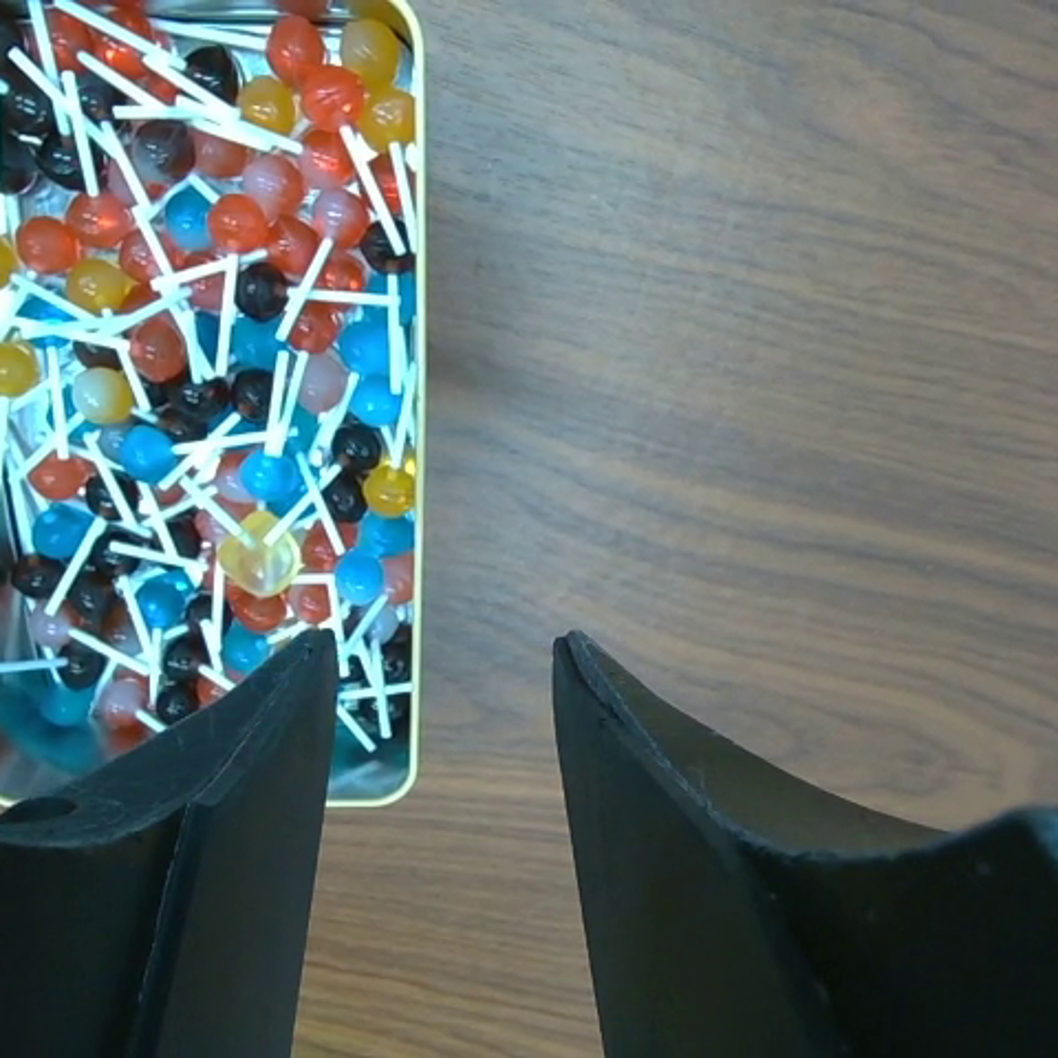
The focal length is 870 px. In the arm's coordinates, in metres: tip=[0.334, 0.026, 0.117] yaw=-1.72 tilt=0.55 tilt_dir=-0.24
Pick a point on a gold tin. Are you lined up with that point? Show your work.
Gold tin: at (415, 441)
Where the gripper would land: (425, 503)
Error right in the picture ≈ -0.002 m
Error up in the picture ≈ 0.016 m
Picture right, in the arm's axes = (cos(yaw), sin(yaw)) = (cos(-1.72), sin(-1.72)) = (-0.149, -0.989)
Picture up, in the arm's axes = (-sin(yaw), cos(yaw)) = (0.989, -0.149)
Move = error right * picture right + error up * picture up = -0.002 * (-0.149, -0.989) + 0.016 * (0.989, -0.149) = (0.016, 0.000) m
Goal = tip + move = (0.334, 0.026) + (0.016, 0.000) = (0.350, 0.026) m
Length of the move = sqrt(0.016^2 + 0.000^2) = 0.016 m
Lined up (within 0.02 m)? 0.016 < 0.02, so yes
